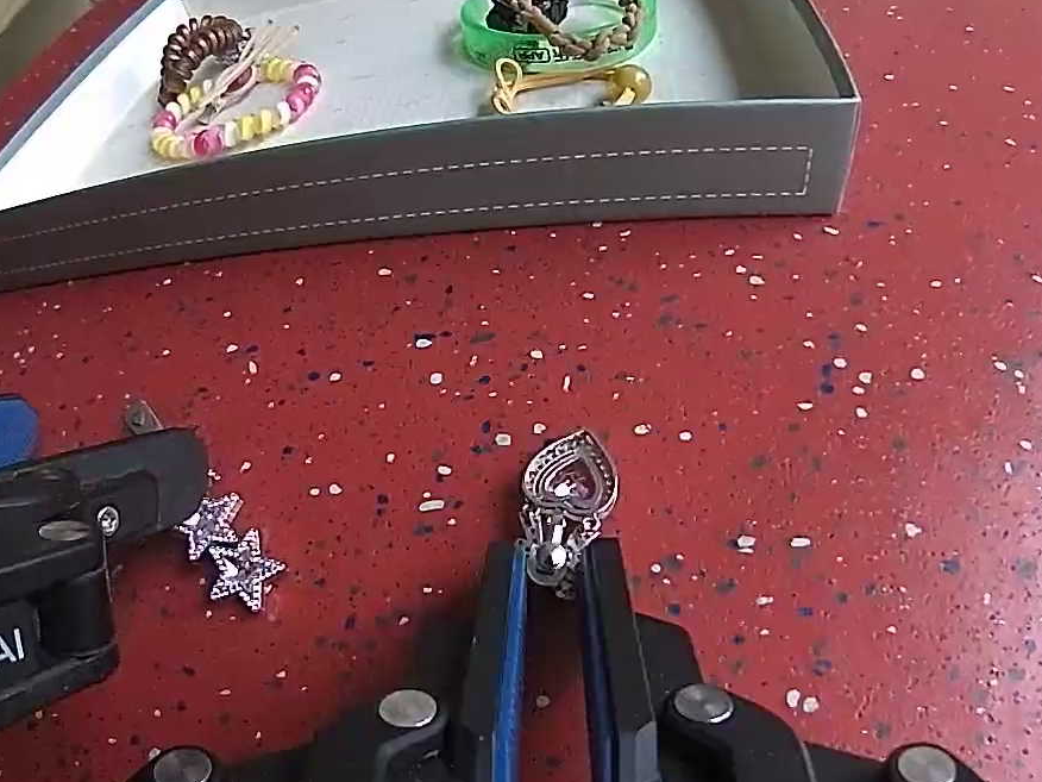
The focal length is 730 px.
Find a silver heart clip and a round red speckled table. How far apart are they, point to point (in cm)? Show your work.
Silver heart clip: at (569, 493), depth ~ 14.1 cm
Round red speckled table: at (1041, 404), depth ~ 14.0 cm
Offset across the image ~ 11.1 cm
Depth offset = 14.1 - 14.0 = 0.1 cm
Straight-line distance = sqrt(offset across the image**2 + depth offset**2) = sqrt(11.1**2 + 0.1**2) = 11.1 cm
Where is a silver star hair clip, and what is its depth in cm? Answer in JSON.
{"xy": [232, 552], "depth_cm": 13.9}
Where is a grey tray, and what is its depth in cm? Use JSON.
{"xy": [399, 219], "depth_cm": 19.1}
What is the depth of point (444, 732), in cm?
7.5
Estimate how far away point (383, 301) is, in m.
0.184
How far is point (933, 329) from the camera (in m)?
0.157
